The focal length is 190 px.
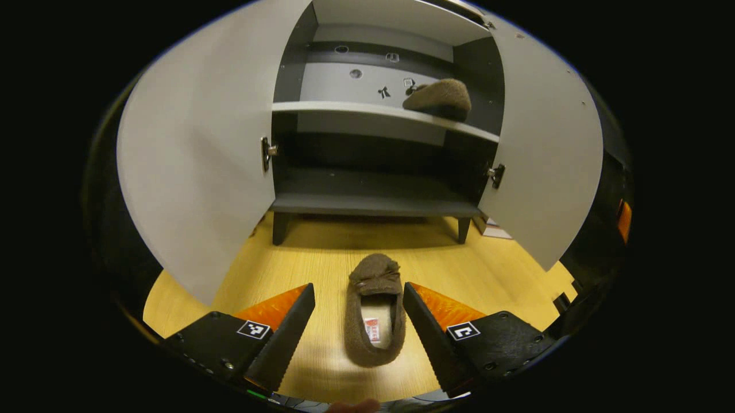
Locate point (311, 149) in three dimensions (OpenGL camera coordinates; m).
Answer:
(-0.164, 0.207, -0.515)

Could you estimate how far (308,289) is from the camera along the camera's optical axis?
0.133 meters

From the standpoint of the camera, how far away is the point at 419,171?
598 mm

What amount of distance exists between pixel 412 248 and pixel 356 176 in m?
0.258

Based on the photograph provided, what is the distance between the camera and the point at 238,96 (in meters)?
0.129

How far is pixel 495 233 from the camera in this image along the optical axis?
0.480 meters

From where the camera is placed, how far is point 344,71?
38.5cm

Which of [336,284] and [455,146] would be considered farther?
[455,146]

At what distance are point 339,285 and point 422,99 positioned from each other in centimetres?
41.0

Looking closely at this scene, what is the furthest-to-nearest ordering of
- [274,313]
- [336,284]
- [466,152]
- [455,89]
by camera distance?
[466,152], [336,284], [455,89], [274,313]

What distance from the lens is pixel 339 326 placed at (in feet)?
0.737

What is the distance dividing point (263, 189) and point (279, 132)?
14.6 cm

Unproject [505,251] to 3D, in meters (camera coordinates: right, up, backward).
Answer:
(0.424, -0.146, -0.424)

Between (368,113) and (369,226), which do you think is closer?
(368,113)

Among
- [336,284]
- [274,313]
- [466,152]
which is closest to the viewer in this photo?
[274,313]

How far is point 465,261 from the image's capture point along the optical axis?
1.255ft

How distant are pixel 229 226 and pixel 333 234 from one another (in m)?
0.280

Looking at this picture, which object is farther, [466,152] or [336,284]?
[466,152]

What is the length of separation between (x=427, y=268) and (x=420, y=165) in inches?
15.26

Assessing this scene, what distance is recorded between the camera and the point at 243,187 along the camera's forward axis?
19.9cm

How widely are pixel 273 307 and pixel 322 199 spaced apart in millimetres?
270

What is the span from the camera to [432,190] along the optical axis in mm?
461

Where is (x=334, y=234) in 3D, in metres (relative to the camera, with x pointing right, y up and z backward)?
(-0.075, -0.071, -0.434)
